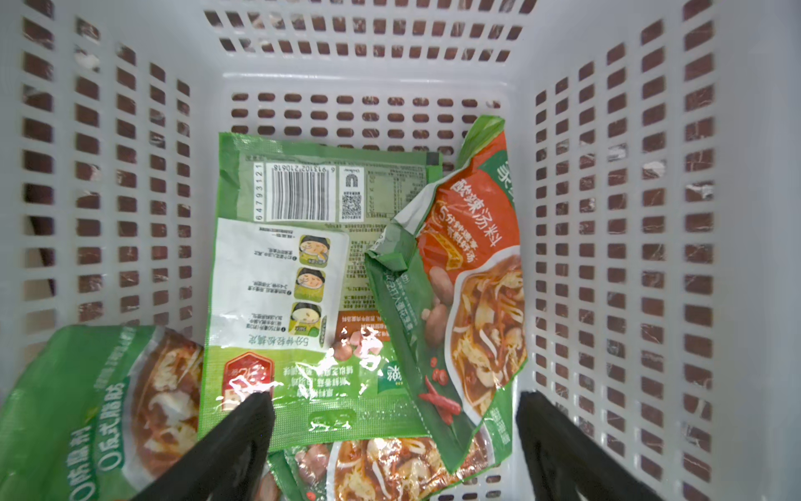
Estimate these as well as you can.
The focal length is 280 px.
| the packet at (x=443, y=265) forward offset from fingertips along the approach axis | 2.7 inches. |
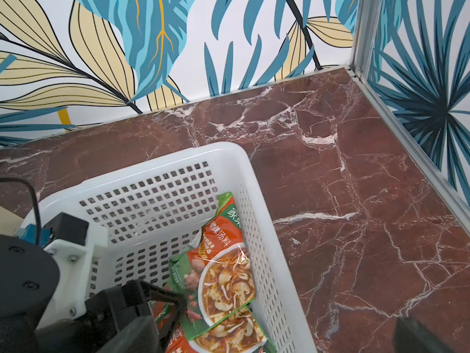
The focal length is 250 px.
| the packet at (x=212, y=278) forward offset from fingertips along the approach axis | 6.4 inches. |
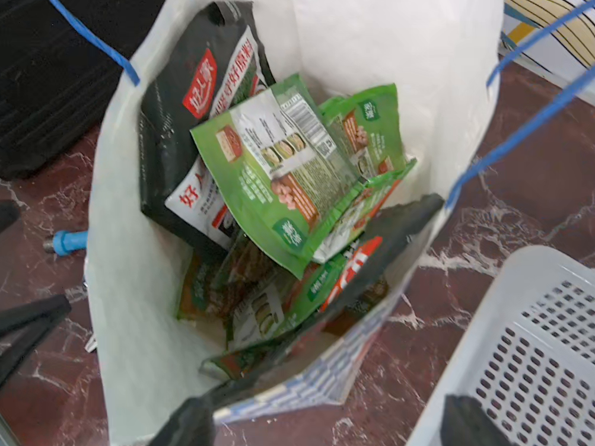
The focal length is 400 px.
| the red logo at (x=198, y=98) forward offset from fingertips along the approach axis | 8.1 inches. |
